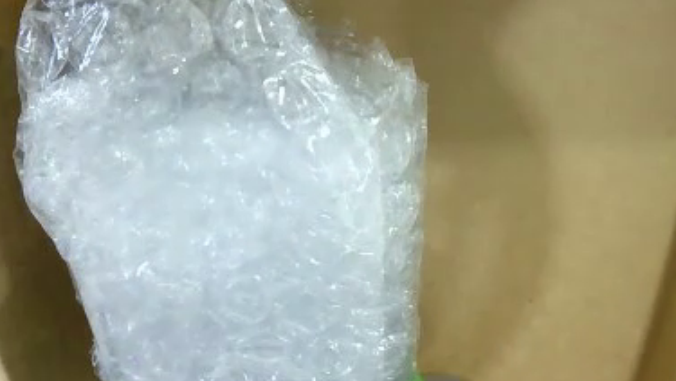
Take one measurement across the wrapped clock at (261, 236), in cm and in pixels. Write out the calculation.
True size ≈ 5.8 cm
Edges: (46, 232), (422, 239)
Size in the image = √((422 − 46)² + (239 − 232)²) = 376 px
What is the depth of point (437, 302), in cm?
20.9
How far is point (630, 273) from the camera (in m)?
0.197
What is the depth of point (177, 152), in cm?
8.6
